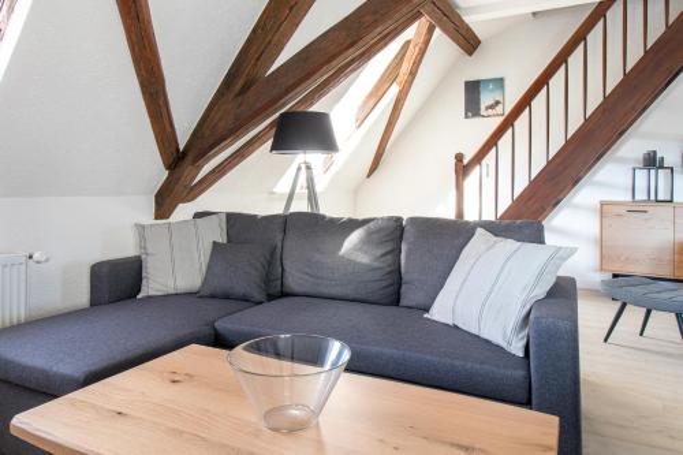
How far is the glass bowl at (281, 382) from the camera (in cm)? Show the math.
Edges: (227, 357), (350, 356)
Physical size ≈ 28.1 cm
Size in the image = √((350 − 227)² + (357 − 356)²) = 123 px
Focal length ≈ 500 px
Depth = focal length × physical size ÷ size in the image = 500 × 28.1 ÷ 123 = 114.2 cm
